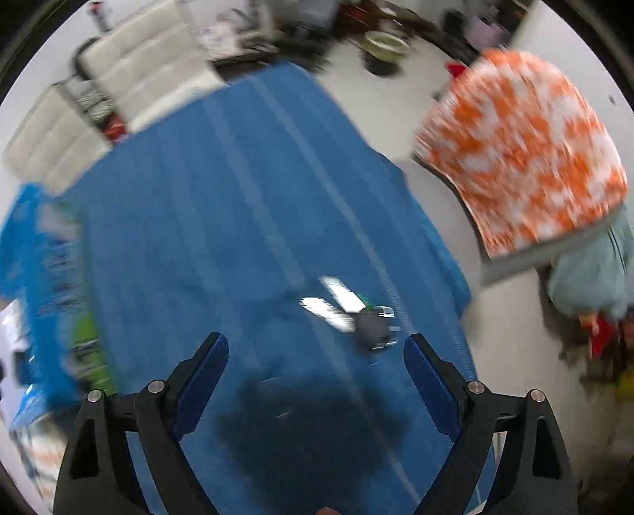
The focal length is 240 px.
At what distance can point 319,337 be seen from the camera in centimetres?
20.4

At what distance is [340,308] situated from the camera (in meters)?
0.208

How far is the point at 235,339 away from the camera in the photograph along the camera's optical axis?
203mm

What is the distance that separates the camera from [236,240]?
21.9 centimetres

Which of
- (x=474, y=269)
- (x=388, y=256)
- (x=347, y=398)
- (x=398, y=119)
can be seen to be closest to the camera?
(x=347, y=398)

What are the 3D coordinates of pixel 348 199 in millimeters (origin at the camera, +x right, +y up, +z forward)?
(33, 67, 227)

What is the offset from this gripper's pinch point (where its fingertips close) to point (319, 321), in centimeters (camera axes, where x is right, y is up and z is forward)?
(0.4, -0.8, 7.7)

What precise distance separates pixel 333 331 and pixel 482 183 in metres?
0.514

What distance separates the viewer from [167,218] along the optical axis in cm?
22.4

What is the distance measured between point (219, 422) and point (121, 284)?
7.17 inches

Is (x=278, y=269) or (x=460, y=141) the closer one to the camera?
(x=278, y=269)

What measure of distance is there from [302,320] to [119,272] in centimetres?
21.6

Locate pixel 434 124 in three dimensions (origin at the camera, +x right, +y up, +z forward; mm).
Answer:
(282, 340, 450)

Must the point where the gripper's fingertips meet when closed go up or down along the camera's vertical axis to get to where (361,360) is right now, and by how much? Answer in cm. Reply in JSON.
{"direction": "down", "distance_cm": 4.3}

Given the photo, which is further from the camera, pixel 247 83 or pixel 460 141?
pixel 460 141

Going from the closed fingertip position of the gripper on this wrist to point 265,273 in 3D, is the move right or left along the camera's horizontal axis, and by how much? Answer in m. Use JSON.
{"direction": "left", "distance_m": 0.044}

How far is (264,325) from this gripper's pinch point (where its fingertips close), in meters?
0.089

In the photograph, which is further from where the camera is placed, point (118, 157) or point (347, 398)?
point (118, 157)

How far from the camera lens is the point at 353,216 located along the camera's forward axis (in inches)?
8.80

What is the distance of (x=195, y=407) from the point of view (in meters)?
0.073

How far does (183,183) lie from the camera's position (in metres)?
0.231

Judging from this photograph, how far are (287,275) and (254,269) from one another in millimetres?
31

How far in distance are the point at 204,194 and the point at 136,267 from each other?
0.111 m

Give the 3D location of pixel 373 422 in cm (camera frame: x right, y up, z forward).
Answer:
(5.5, -14.1, 18.9)

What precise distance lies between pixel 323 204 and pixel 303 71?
0.760 ft

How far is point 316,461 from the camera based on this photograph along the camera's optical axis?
0.181 metres

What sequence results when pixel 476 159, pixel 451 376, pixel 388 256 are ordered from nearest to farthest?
1. pixel 451 376
2. pixel 388 256
3. pixel 476 159
